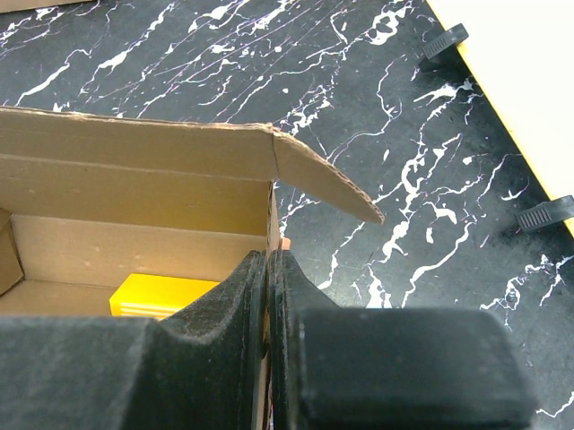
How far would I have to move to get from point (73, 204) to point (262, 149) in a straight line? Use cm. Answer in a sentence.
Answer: The actual distance between point (73, 204) and point (262, 149) is close to 14.5 cm.
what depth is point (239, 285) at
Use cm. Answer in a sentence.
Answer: The range from the camera to point (239, 285) is 10.0 cm.
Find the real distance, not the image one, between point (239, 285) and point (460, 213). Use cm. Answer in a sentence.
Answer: The segment joining point (239, 285) and point (460, 213) has a length of 20.0 cm.
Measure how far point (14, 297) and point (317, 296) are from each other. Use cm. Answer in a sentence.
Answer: The actual distance between point (14, 297) and point (317, 296) is close to 21.5 cm.
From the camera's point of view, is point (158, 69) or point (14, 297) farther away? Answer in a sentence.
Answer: Comparing point (158, 69) and point (14, 297), the more distant object is point (158, 69).
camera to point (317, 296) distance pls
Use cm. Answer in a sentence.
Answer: Point (317, 296) sits 8.8 cm from the camera.
